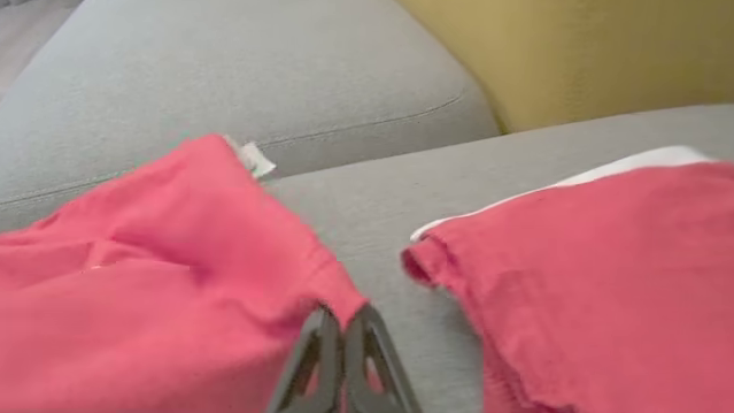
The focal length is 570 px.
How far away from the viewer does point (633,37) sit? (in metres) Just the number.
0.481
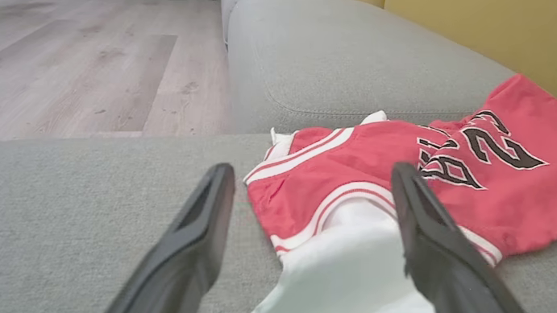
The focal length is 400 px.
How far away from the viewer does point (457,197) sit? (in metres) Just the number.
0.272
